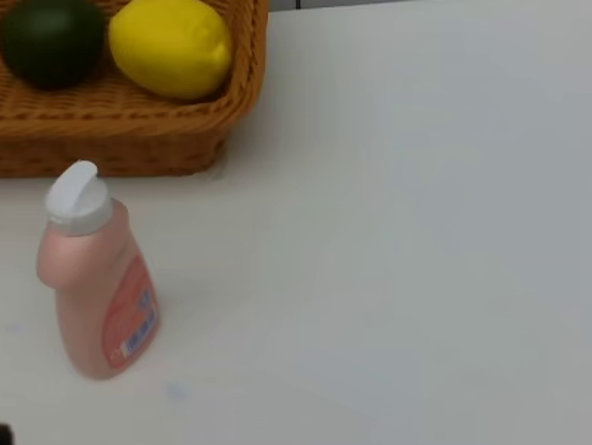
Which of the spot at x=114, y=332 and the spot at x=22, y=106 is at the greater distance from the camera? Use a full sentence.
Between the spot at x=22, y=106 and the spot at x=114, y=332, the one that lies farther from the camera is the spot at x=22, y=106.
Report the point-to-point distance between the spot at x=55, y=420 and the pink bottle at x=96, y=276. Measure in cm. Use a full sentence.
Measured point to point, the spot at x=55, y=420 and the pink bottle at x=96, y=276 are 8.3 cm apart.
Figure out the depth difference between the spot at x=396, y=93 and the closer spot at x=55, y=420
Measure in cm. Use a full sentence.
The camera's distance to the spot at x=396, y=93 is greater than its distance to the spot at x=55, y=420 by 17.1 cm.
Any idea how far the spot at x=405, y=61 is from the spot at x=396, y=93, in cm? Use a full sentence.
The distance separating the spot at x=405, y=61 and the spot at x=396, y=93 is roughly 3.8 cm.
How far does the pink bottle at x=96, y=276 lie from the point of view of this shot, in cm? Use a full sentence.
The pink bottle at x=96, y=276 is at a depth of 41.1 cm.
Can you tell how far the spot at x=355, y=283 is from the camera, in cm? Use a full sentence.
The picture puts the spot at x=355, y=283 at a depth of 49.3 cm.
Work out how far the spot at x=405, y=61 is from the camera's viewpoint. Measure in cm. Use a full sentence.
The z-distance from the camera to the spot at x=405, y=61 is 63.6 cm.
